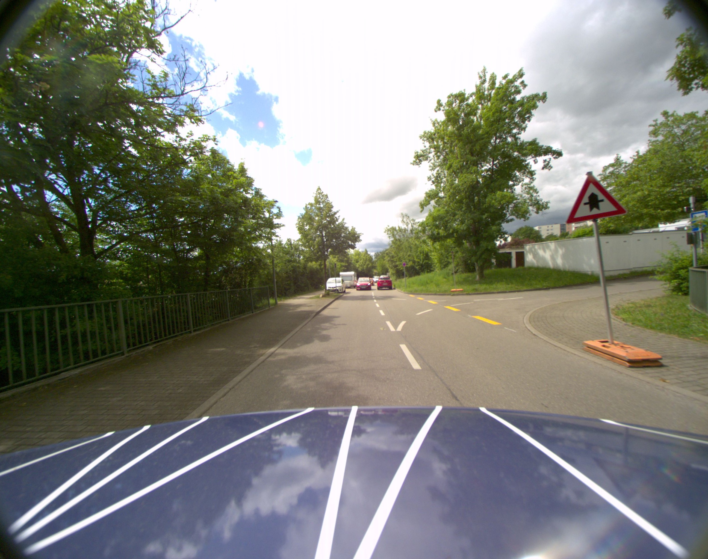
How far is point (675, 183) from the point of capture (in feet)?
71.8

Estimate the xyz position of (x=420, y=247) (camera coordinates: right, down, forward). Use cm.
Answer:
(1015, -546, 3872)

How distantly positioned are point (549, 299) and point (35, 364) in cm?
1683

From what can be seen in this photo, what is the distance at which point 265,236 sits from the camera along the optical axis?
461 inches

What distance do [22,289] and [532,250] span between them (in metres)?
28.7

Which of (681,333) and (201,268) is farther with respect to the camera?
(201,268)

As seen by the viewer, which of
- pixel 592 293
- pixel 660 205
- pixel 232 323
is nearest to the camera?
pixel 232 323

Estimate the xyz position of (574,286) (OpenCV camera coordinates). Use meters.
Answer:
(14.13, 0.29, 16.07)

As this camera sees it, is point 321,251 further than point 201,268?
Yes

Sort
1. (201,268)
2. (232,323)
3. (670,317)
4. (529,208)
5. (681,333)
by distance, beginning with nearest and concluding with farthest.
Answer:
(681,333)
(670,317)
(232,323)
(201,268)
(529,208)

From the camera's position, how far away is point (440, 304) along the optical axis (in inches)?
513

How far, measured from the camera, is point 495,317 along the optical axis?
28.2 feet

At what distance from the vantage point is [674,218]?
28.7m

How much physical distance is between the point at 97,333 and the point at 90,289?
1193 mm

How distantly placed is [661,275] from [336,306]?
544 inches

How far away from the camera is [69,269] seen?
464 centimetres

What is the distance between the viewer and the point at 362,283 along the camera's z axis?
3176cm

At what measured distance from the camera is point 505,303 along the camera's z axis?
38.0 ft

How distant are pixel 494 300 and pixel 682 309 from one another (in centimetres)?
629

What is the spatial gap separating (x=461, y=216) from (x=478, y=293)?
21.0ft

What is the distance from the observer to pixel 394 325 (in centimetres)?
821

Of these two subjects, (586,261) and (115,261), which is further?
(586,261)

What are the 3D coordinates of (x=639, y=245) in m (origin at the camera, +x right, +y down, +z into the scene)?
(20.80, -2.70, 18.19)
